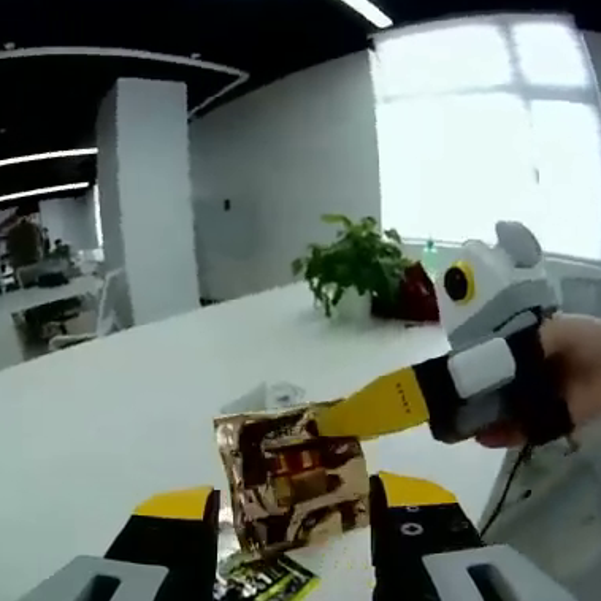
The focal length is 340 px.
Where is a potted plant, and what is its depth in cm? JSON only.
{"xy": [363, 262], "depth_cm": 99.3}
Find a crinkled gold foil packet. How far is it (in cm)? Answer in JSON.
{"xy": [300, 484], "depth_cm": 12.9}
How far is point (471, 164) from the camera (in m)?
1.900
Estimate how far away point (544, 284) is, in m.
0.164
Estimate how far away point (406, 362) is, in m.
0.786
